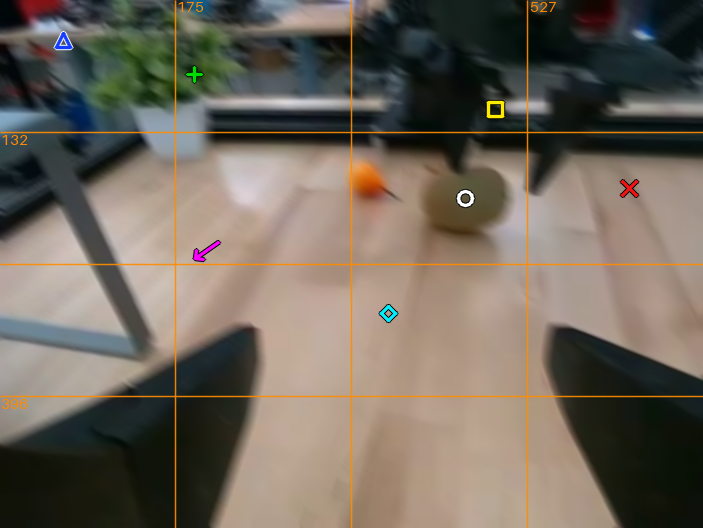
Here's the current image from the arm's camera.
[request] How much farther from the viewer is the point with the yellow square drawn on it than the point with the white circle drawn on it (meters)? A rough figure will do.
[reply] 0.19 m
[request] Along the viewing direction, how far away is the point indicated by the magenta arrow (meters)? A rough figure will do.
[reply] 0.40 m
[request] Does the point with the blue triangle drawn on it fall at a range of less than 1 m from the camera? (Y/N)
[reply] N
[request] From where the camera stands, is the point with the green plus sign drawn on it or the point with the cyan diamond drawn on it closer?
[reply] the point with the cyan diamond drawn on it
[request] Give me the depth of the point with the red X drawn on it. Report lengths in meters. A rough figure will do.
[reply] 0.44 m
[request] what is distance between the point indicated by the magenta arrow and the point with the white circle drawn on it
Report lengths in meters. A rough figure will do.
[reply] 0.23 m
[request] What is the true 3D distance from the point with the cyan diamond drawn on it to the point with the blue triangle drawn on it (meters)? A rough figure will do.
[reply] 2.29 m
